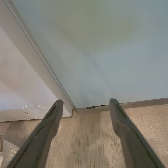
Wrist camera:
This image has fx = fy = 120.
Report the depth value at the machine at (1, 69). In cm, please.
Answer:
Approx. 24.7 centimeters
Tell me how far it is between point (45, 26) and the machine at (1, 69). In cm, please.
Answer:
Approx. 15.2 centimeters
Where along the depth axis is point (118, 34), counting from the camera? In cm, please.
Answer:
Approx. 19.1 centimeters
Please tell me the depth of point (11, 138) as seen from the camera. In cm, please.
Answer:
Approx. 49.0 centimeters
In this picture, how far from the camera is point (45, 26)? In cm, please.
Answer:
Approx. 17.9 centimeters
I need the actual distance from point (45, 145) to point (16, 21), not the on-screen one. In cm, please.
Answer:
Approx. 21.0 centimeters
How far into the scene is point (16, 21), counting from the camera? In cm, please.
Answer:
Approx. 19.0 centimeters
